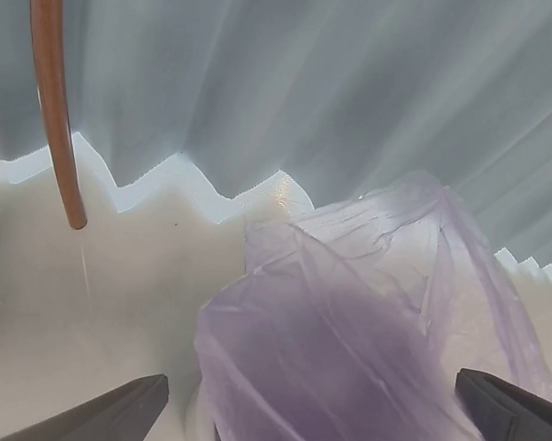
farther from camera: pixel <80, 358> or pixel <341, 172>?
pixel <341, 172>
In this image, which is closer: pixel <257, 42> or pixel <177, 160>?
pixel <257, 42>
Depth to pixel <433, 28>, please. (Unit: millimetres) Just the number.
349
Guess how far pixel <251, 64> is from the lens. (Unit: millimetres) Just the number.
379
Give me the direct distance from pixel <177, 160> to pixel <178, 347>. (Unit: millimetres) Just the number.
342
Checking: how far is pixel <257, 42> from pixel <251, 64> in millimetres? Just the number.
30
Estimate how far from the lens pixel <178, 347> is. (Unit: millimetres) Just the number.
402
